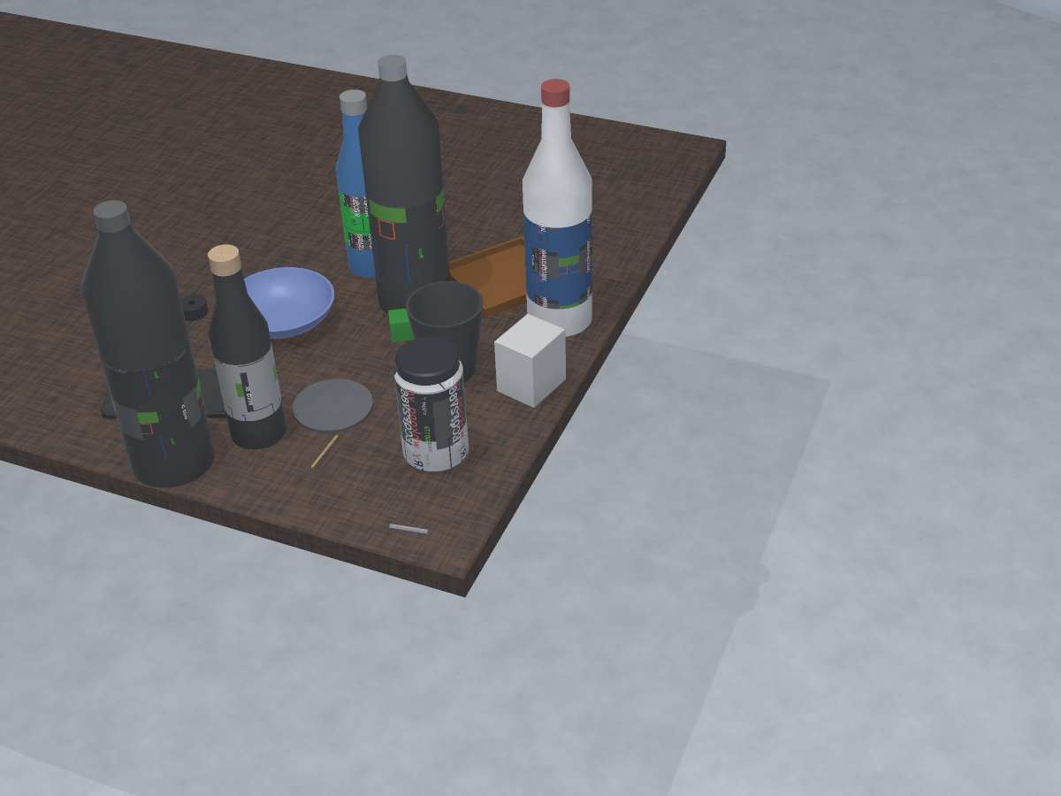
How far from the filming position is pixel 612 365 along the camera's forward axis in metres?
2.657

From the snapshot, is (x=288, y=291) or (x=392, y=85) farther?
(x=288, y=291)

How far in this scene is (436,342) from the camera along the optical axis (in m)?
1.457

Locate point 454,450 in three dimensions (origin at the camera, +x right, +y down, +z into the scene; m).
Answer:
(-0.078, 0.054, 1.489)

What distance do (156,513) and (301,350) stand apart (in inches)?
33.25

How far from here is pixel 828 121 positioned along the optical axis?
3314 millimetres

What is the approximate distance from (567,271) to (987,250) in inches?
61.60

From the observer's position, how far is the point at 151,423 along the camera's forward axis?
144.1 centimetres

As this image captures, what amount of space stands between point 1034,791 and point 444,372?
3.511 feet

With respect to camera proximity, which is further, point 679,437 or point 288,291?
point 679,437

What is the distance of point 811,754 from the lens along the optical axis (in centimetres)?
199.4

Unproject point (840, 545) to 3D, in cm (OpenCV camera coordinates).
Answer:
(49.1, 23.3, 229.5)

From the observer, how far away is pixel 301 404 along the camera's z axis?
158.8 centimetres

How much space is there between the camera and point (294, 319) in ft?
5.600

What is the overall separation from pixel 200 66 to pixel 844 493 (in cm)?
123.0

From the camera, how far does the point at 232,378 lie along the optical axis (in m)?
1.478
